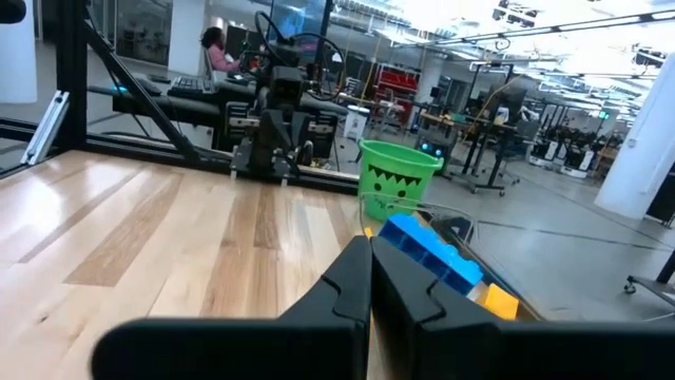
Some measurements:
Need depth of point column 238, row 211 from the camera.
57.7 cm.

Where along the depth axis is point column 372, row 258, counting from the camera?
8.9 cm.

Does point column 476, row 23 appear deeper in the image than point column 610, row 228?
Yes.

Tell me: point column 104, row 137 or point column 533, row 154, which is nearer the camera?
Point column 104, row 137.

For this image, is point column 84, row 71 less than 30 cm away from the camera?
No.

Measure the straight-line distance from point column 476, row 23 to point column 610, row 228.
379.2 cm.

